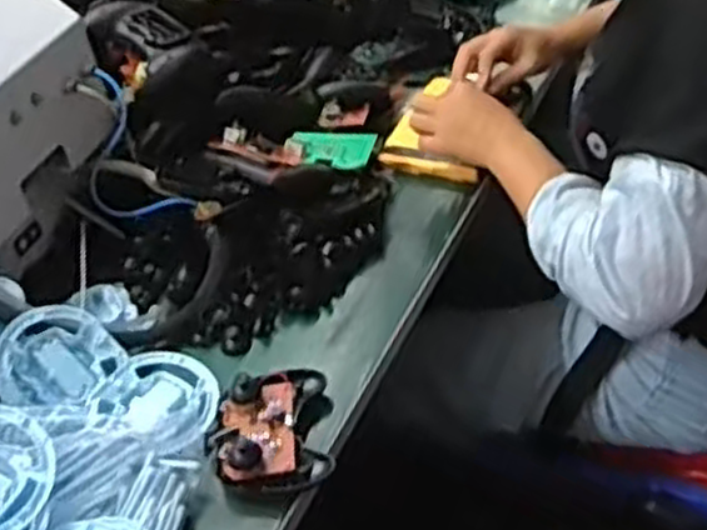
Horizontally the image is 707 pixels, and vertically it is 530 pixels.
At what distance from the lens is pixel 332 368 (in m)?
0.846

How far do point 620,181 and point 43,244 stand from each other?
57.9cm

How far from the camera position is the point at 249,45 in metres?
1.078

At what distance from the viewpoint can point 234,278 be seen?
94.3cm

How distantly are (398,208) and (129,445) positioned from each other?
0.393m

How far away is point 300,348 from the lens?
0.873m

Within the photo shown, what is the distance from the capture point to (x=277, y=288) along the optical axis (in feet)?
2.957

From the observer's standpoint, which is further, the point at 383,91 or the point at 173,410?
the point at 383,91

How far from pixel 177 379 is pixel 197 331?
0.203ft

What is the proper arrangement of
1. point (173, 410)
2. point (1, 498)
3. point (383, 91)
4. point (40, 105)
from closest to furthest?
point (1, 498)
point (173, 410)
point (40, 105)
point (383, 91)

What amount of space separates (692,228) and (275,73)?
0.521m

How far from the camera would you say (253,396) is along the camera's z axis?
0.787 metres

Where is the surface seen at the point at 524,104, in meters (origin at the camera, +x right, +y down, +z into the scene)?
(0.201, -0.188, 1.134)

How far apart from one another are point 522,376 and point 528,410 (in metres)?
0.038

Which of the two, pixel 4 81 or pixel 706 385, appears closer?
pixel 4 81

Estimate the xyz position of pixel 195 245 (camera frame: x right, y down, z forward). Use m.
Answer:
(-0.156, -0.019, 0.971)

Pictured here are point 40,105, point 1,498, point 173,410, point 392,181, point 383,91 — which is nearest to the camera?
point 1,498

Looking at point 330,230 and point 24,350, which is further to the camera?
point 330,230

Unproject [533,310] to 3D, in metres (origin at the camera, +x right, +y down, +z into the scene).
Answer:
(0.205, 0.052, 1.094)

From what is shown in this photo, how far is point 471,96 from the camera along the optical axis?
93.4cm

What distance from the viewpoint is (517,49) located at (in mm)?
1092

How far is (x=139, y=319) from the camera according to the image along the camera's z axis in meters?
0.912

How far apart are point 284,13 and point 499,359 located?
476mm
